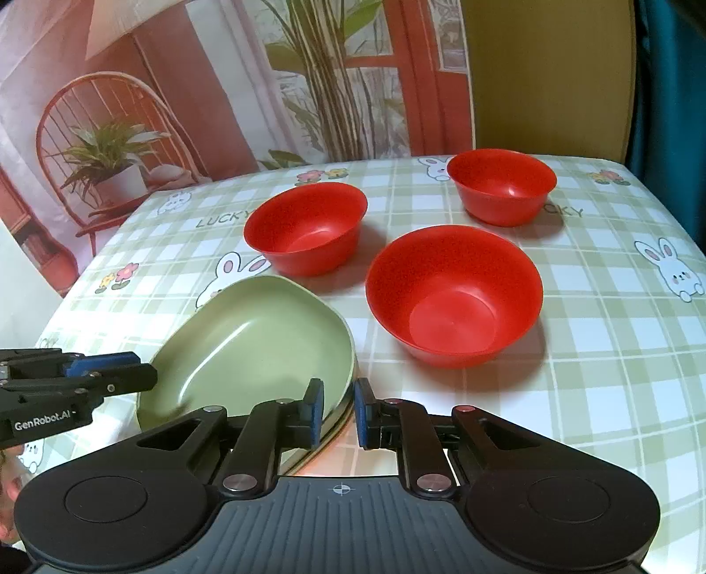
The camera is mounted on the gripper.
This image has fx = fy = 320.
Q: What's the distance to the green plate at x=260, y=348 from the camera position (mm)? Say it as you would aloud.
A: two hundred thirteen millimetres
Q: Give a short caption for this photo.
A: Robot gripper facing tableware on a checked tablecloth
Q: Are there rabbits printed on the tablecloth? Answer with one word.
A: Yes
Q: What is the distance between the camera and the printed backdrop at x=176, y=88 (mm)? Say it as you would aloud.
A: four hundred thirty millimetres
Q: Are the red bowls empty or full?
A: The red bowls are empty.
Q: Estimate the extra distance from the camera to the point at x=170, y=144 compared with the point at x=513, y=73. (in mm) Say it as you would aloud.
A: one hundred seventy millimetres
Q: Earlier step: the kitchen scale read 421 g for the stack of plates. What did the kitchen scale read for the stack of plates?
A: 421 g
